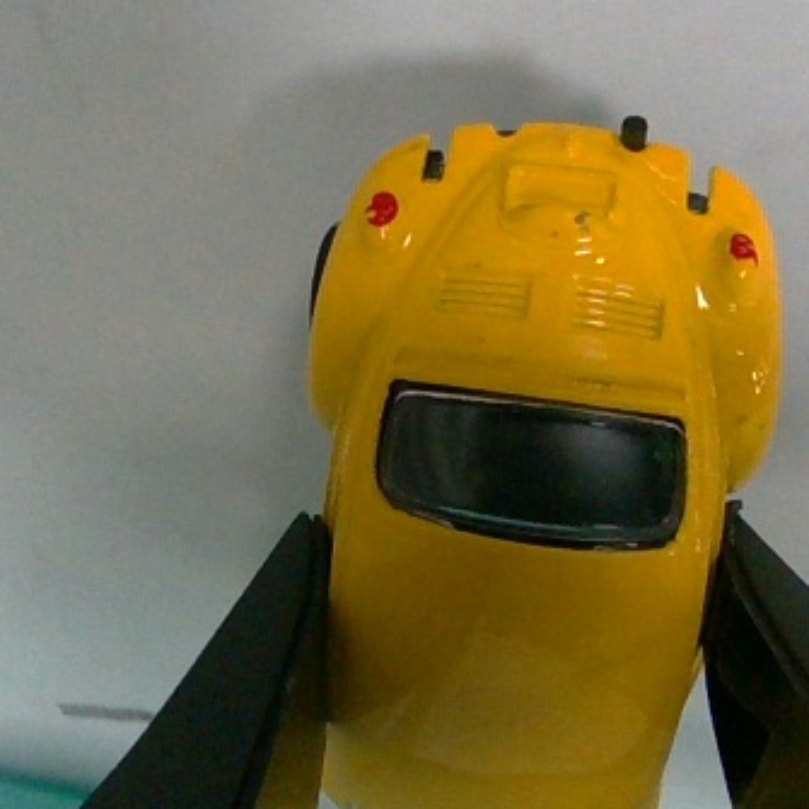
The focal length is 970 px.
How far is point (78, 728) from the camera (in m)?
0.210
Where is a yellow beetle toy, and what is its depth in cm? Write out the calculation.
Location: (542, 479)
Opposite edges: (329, 490), (730, 490)
Size in pixels = 730 - 329 = 401 px
Physical size ≈ 3.5 cm
Distance from the camera = focal length · physical size / size in pixels = 970 · 3.5 / 401 = 8.5 cm
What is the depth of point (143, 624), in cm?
18.7
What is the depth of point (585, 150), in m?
0.088
